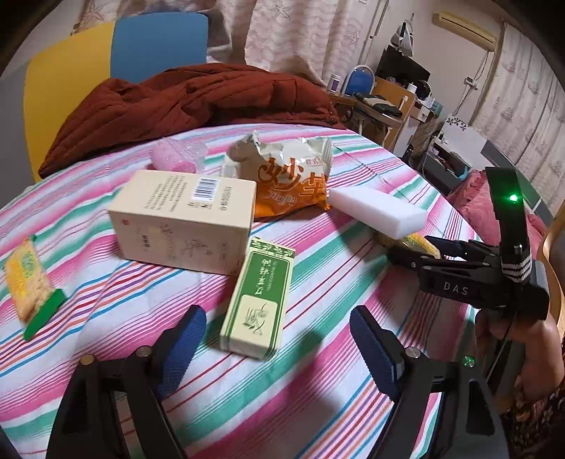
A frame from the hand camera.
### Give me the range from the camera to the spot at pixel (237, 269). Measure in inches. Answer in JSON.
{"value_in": 5.8}

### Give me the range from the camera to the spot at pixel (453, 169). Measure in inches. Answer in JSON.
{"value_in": 63.0}

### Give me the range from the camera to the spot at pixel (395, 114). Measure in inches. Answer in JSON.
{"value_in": 48.2}

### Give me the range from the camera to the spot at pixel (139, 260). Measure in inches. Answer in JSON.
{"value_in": 5.5}

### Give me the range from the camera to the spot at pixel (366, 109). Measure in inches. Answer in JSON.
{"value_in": 46.6}

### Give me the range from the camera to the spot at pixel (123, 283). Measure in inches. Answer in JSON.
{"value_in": 5.1}

